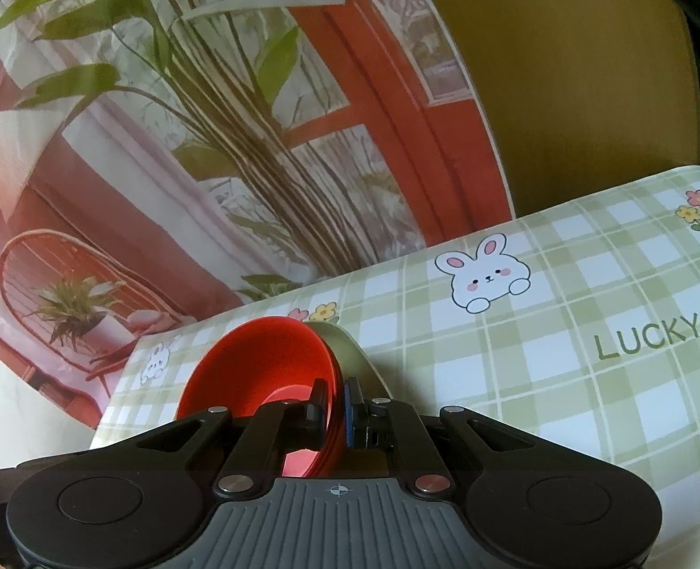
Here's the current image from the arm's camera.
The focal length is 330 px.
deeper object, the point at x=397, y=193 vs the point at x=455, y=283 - the point at x=397, y=193
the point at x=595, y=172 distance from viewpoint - 28.8 cm
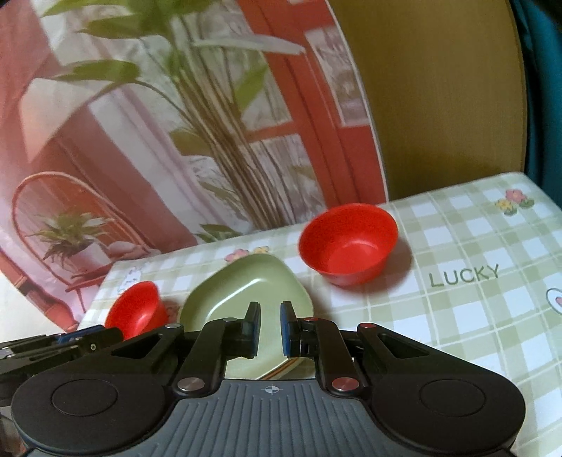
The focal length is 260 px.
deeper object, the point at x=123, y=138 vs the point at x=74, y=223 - the point at x=74, y=223
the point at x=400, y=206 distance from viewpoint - 36.5 cm
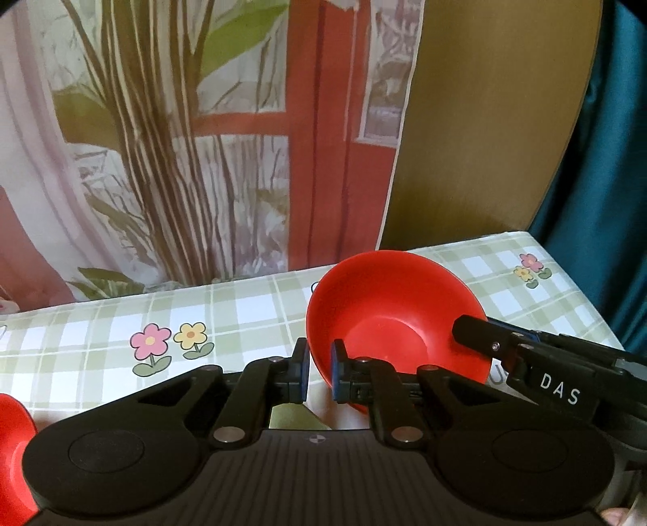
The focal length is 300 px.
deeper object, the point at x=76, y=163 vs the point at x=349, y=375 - the point at x=76, y=163
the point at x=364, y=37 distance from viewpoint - 17.2 cm
